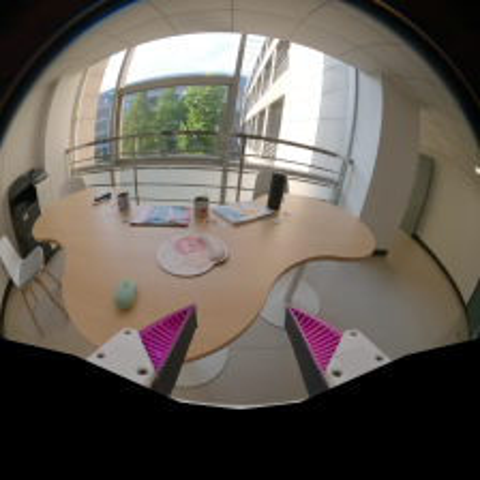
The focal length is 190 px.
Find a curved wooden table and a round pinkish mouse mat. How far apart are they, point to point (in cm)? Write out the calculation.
Curved wooden table: pixel (258, 258), depth ~ 66.0 cm
Round pinkish mouse mat: pixel (185, 258), depth ~ 60.3 cm
Gap across the image ~ 24.6 cm
Depth gap = 66.0 - 60.3 = 5.7 cm
Straight-line distance = sqrt(gap across the image**2 + depth gap**2) = sqrt(24.6**2 + 5.7**2) = 25.3 cm
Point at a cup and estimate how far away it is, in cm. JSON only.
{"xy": [202, 208], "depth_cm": 84.8}
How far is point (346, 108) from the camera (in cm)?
179.4
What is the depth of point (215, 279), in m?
0.546
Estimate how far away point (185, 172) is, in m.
2.101
